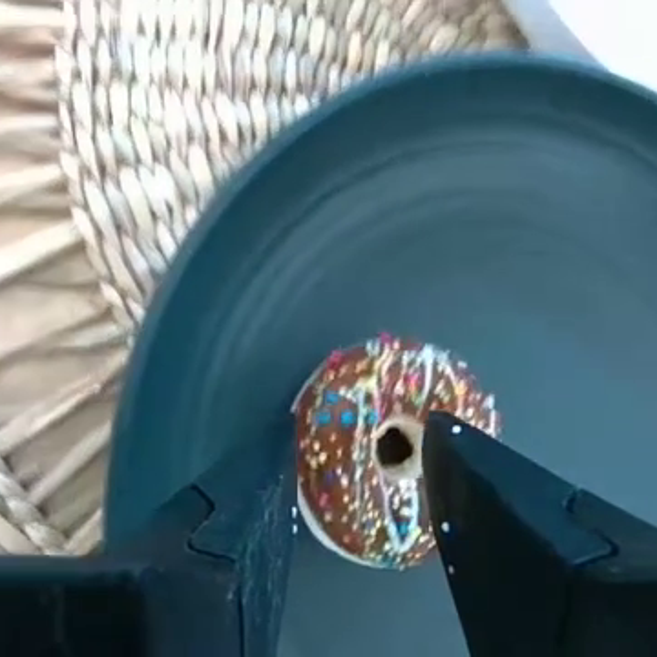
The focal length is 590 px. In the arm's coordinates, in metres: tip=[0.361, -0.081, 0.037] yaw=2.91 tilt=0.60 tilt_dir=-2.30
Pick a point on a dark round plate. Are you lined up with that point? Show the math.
Dark round plate: pixel (610, 311)
Spot straight below the gripper: (323, 438)
Offset right in the picture ≈ 0.090 m
Offset up in the picture ≈ 0.035 m
Picture right, in the arm's axes = (cos(yaw), sin(yaw)) = (cos(2.91), sin(2.91)) = (-0.973, 0.230)
Picture up, in the arm's axes = (-sin(yaw), cos(yaw)) = (-0.230, -0.973)
Move = offset right × picture right + offset up × picture up = 0.090 × (-0.973, 0.230) + 0.035 × (-0.230, -0.973) = (-0.096, -0.013) m
New position = tip + move = (0.361, -0.081) + (-0.096, -0.013) = (0.265, -0.094) m
Distance to move = √((-0.096)² + (-0.013)²) = 0.097 m
Lined up (within 0.02 m)? 0.097 ≥ 0.02, so no
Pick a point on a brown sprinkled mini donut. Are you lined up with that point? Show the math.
Brown sprinkled mini donut: pixel (389, 449)
Spot straight below the gripper: (323, 438)
Offset right in the picture ≈ 0.018 m
Offset up in the picture ≈ -0.003 m
Picture right, in the arm's axes = (cos(yaw), sin(yaw)) = (cos(2.91), sin(2.91)) = (-0.973, 0.230)
Picture up, in the arm's axes = (-sin(yaw), cos(yaw)) = (-0.230, -0.973)
Move = offset right × picture right + offset up × picture up = 0.018 × (-0.973, 0.230) + (-0.003) × (-0.230, -0.973) = (-0.017, 0.007) m
New position = tip + move = (0.361, -0.081) + (-0.017, 0.007) = (0.344, -0.074) m
Distance to move = √((-0.017)² + 0.007²) = 0.018 m
Lined up (within 0.02 m)? 0.018 < 0.02, so yes
